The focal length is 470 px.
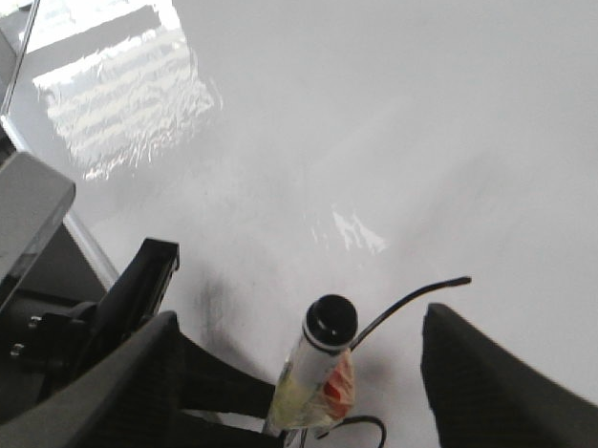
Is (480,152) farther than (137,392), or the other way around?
(480,152)

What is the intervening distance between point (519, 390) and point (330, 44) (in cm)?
23.9

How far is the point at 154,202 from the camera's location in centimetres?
39.0

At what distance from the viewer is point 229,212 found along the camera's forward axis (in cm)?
31.8

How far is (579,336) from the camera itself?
169 millimetres

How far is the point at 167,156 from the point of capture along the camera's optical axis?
15.19 inches

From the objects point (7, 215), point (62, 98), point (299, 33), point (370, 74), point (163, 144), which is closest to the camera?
point (7, 215)

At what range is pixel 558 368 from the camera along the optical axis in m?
0.172

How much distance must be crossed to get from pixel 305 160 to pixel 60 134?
15.96 inches

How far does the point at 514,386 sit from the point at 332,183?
188mm

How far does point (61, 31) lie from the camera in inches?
23.61

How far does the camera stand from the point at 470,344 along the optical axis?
92 mm

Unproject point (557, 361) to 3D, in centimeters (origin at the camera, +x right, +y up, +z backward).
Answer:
(9.5, -5.0, -17.3)

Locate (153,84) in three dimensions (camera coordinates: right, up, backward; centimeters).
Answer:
(-13.0, 12.4, -41.7)

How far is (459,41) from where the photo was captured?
0.217m

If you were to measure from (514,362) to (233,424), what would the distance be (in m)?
0.206

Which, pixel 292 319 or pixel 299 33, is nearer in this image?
pixel 292 319

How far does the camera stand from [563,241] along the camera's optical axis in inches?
6.95

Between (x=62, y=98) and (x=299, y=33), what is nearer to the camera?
(x=299, y=33)

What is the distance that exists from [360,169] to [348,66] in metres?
0.062

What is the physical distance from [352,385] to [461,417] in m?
0.086

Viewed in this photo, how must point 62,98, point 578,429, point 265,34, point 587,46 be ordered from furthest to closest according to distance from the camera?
point 62,98 > point 265,34 > point 587,46 > point 578,429

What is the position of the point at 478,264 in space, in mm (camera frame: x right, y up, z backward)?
(75, -17, -197)
